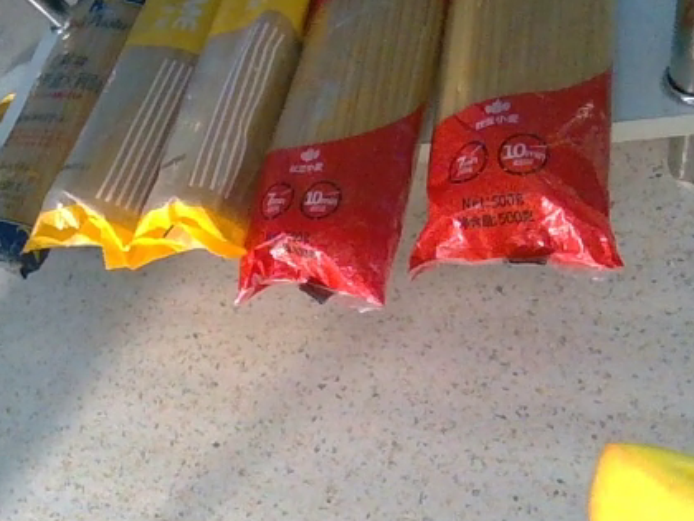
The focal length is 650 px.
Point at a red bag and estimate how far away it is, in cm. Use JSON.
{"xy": [518, 164], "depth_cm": 26.0}
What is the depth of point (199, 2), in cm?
43.4
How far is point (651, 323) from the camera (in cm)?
30.6
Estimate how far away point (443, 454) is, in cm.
31.8
